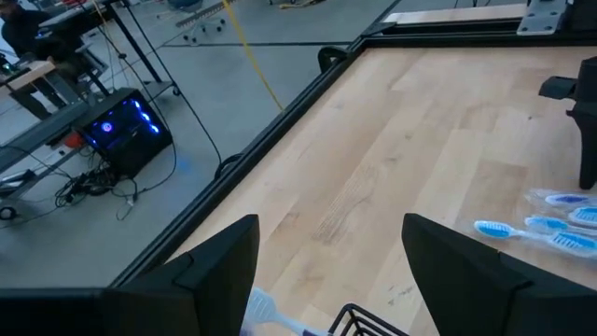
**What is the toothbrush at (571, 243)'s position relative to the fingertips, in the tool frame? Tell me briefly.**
Shift 22.9 centimeters to the right, 9.6 centimeters down and 13.2 centimeters forward.

